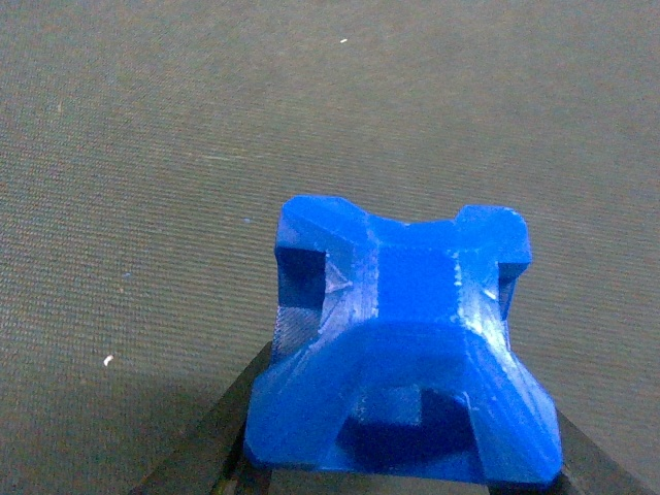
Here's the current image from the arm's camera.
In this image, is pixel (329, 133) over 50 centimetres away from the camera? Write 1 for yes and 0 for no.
0
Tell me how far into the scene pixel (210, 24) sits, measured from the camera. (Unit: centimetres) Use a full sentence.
Along the camera's viewing axis, pixel (210, 24) is 24.2 centimetres out.
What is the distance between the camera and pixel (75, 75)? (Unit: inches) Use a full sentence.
Pixel (75, 75) appears at a camera distance of 8.5 inches.
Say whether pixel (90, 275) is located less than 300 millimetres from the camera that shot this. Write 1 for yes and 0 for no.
1
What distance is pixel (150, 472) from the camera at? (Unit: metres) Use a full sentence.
From the viewpoint of this photo, pixel (150, 472) is 0.130 metres away.
